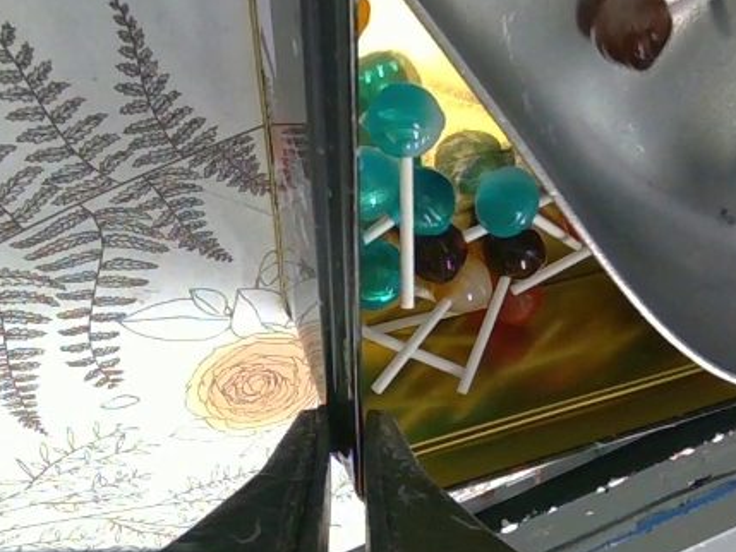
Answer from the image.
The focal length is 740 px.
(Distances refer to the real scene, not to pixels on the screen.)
distance from the spot at pixel [491, 386] to the spot at pixel [265, 359] is roughly 5.8 centimetres
Measured in 3D, the distance from the spot at pixel [199, 498] to the spot at pixel [419, 359] is 9.4 centimetres.
The 3D distance between the spot at pixel [180, 163] and the spot at pixel [290, 138] comes to 2.2 centimetres.
